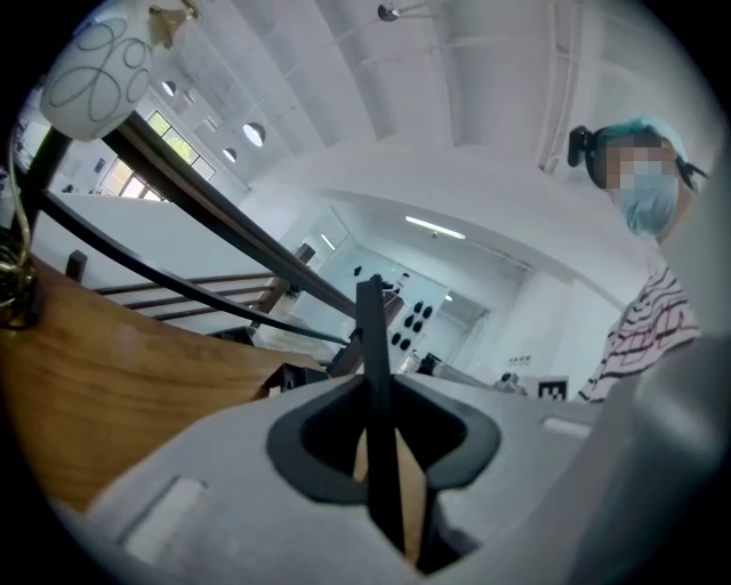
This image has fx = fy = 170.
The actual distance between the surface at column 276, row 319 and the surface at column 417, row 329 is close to 294 cm.
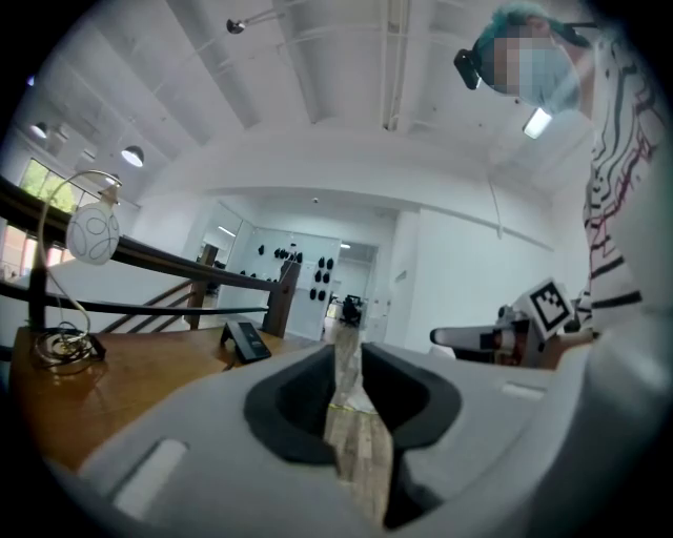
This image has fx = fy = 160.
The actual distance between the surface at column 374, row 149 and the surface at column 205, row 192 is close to 294 cm.
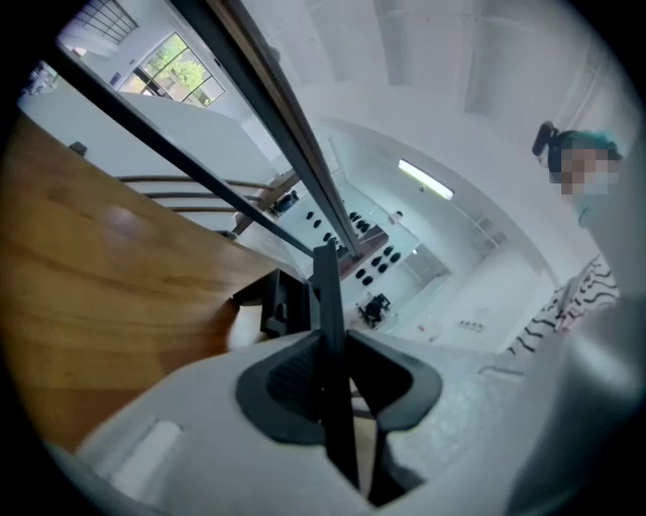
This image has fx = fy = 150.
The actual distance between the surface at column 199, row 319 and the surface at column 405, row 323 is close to 324 cm.
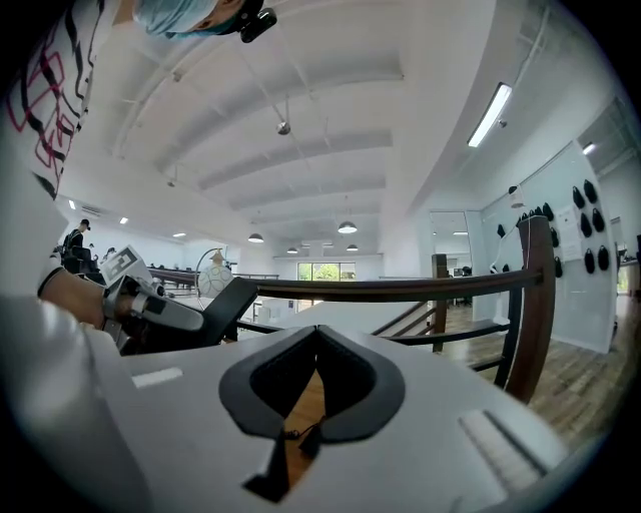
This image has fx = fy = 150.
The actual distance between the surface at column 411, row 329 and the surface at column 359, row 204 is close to 420 cm.
